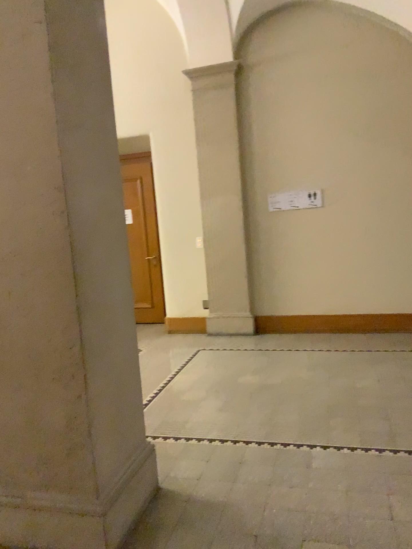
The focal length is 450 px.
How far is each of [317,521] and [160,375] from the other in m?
2.39

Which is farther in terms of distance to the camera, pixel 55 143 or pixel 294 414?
pixel 294 414

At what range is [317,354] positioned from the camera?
4645 millimetres

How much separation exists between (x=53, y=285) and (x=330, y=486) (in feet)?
5.70

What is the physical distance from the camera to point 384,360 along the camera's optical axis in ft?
14.0

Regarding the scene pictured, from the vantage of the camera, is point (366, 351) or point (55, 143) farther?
point (366, 351)

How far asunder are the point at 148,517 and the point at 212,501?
330 mm

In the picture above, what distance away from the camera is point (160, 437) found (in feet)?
10.1

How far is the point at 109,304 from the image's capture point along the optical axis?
218 centimetres

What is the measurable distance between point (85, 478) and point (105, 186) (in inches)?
52.3

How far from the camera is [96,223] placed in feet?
6.87

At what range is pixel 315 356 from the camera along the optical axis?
4578mm

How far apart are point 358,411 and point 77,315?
2.25 m

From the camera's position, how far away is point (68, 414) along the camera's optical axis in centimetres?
198

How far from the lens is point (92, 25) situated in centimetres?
205

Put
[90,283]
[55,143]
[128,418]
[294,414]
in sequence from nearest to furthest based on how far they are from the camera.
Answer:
1. [55,143]
2. [90,283]
3. [128,418]
4. [294,414]

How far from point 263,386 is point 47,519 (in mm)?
2188

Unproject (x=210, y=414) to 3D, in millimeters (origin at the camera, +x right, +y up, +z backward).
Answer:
(39, -1083, -3385)

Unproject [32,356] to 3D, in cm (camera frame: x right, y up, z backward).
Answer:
(-76, -39, -201)

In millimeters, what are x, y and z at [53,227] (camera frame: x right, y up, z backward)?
(-631, 172, -1897)

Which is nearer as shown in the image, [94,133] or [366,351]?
[94,133]

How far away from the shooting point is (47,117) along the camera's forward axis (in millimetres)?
1840

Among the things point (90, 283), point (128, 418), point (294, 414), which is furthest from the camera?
point (294, 414)
